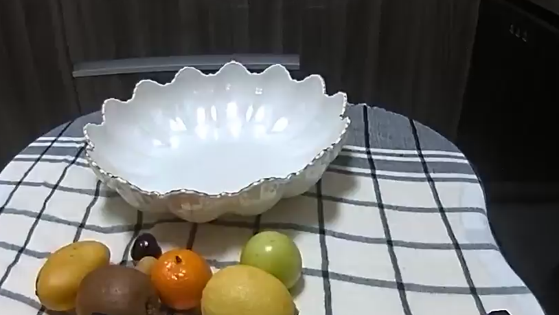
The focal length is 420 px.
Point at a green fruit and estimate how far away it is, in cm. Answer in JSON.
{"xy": [270, 258], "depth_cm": 30.6}
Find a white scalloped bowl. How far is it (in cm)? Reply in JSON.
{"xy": [218, 141], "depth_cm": 51.4}
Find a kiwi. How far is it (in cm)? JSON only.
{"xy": [118, 302], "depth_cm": 25.7}
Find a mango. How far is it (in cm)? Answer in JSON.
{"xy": [71, 275], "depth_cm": 28.7}
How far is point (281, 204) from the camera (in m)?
0.419
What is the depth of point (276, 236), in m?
0.320
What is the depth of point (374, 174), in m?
0.463
